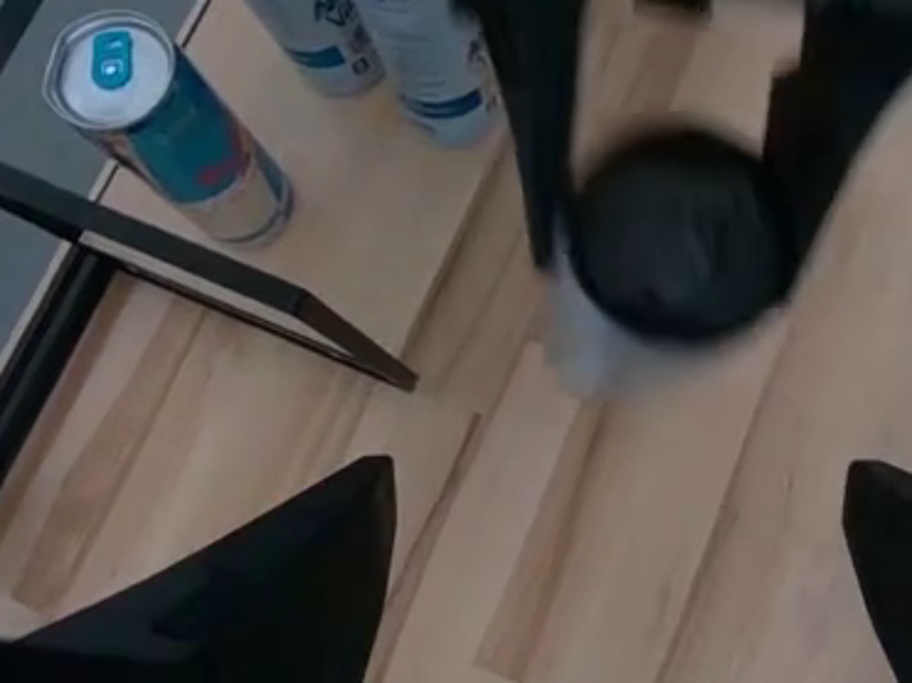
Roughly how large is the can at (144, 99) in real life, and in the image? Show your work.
Physical size ≈ 13.1 cm
Opposite edges: (60, 32), (290, 215)
Apparent size = √((290 − 60)² + (215 − 32)²) = 294 px
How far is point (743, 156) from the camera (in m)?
0.18
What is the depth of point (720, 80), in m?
0.49
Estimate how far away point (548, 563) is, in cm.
43.4
